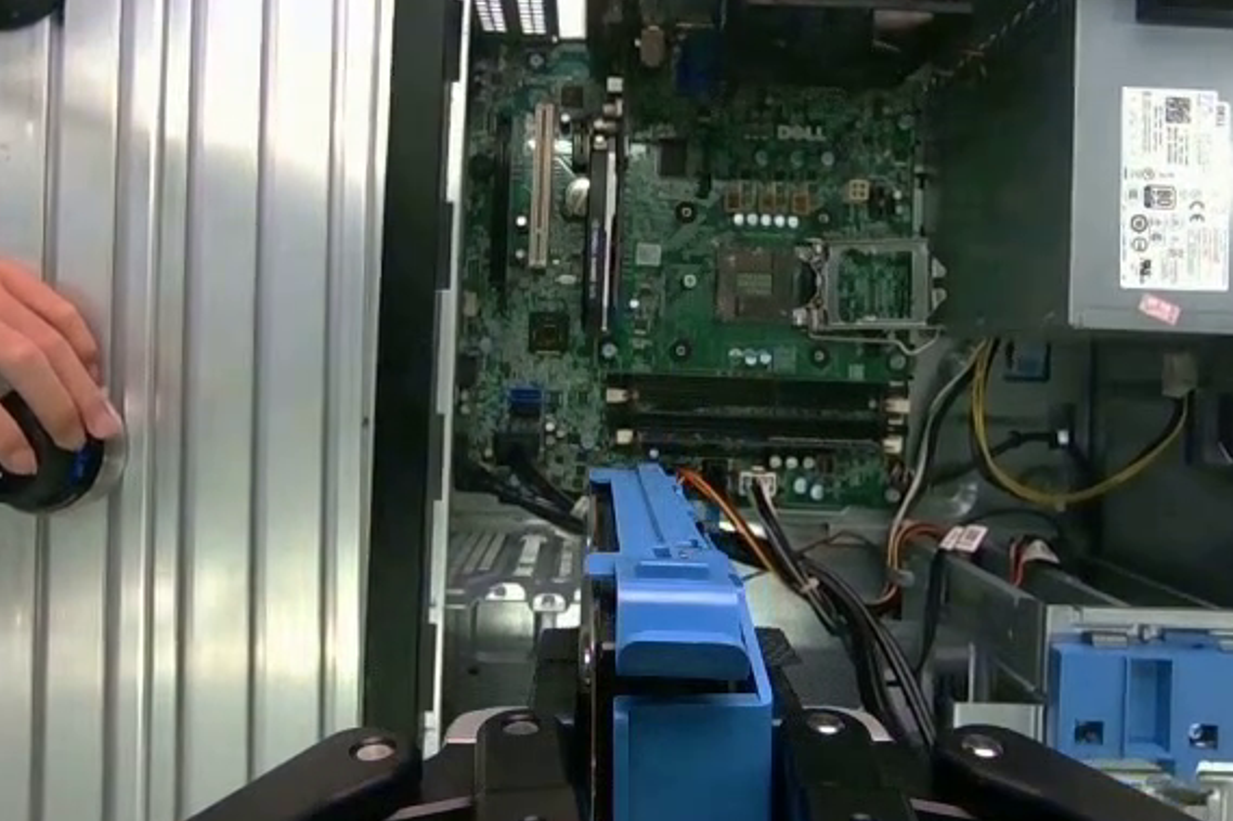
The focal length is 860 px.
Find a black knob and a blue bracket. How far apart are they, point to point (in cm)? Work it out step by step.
Black knob: at (66, 479), depth ≈ 43.9 cm
Blue bracket: at (1177, 702), depth ≈ 30.9 cm
Gap in the image plane ≈ 48.9 cm
Depth gap = 43.9 - 30.9 = 13.0 cm
Distance = √(gap in the image plane² + depth gap²) = √(48.9² + 13.0²) = 50.6 cm
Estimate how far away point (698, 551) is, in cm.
15.2
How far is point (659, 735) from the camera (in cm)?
11.6
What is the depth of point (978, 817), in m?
0.105
